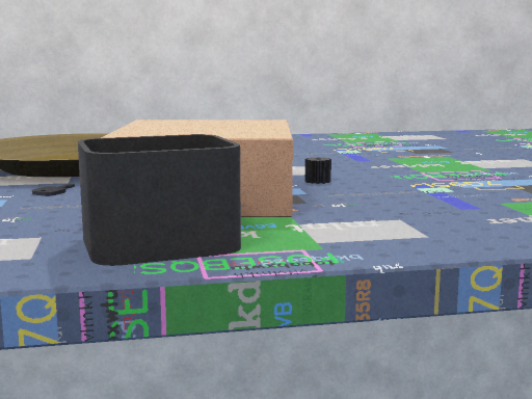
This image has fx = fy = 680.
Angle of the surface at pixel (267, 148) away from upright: 0 degrees
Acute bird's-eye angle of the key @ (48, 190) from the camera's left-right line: 63 degrees
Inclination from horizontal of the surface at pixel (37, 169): 28 degrees
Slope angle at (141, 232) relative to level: 90 degrees
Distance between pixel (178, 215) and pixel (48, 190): 23 centimetres
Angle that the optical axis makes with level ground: 12 degrees
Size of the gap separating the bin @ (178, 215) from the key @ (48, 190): 14 centimetres
